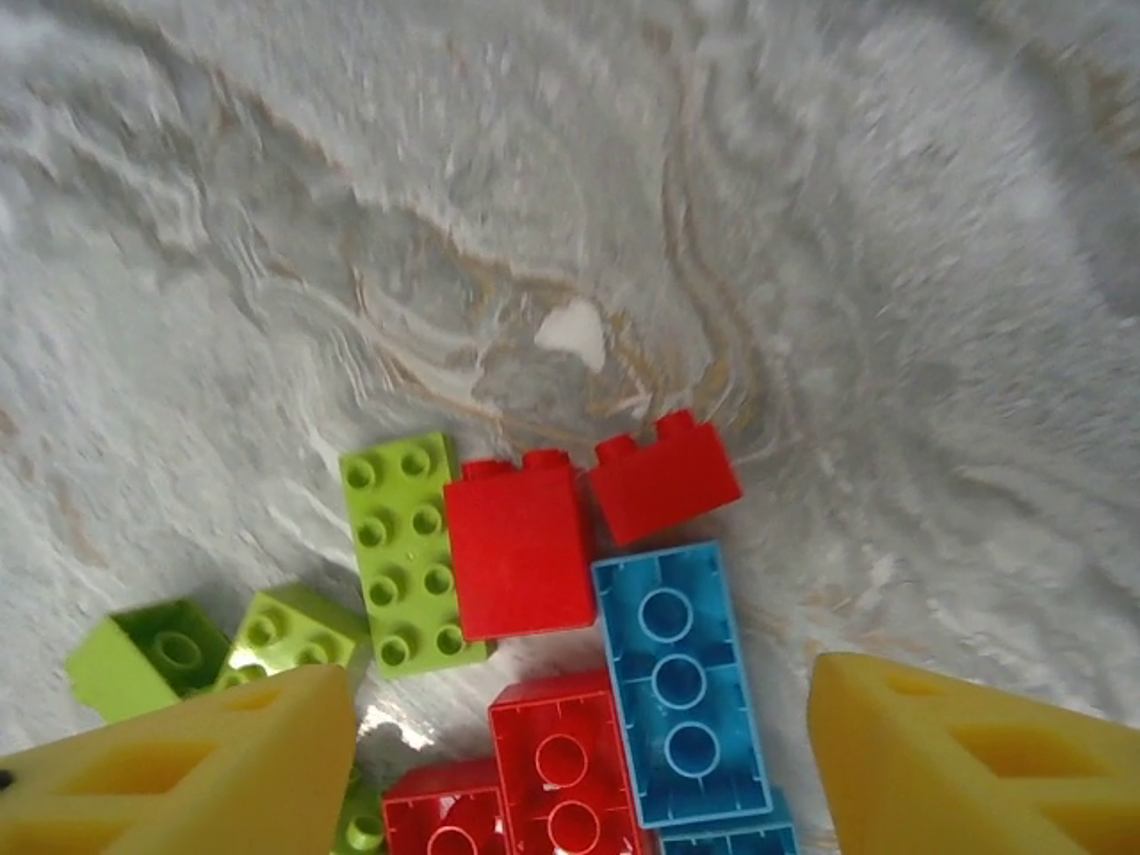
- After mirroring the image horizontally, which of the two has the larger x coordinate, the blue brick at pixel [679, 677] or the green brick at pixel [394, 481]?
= the green brick
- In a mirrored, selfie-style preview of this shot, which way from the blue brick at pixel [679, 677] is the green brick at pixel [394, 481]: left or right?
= right
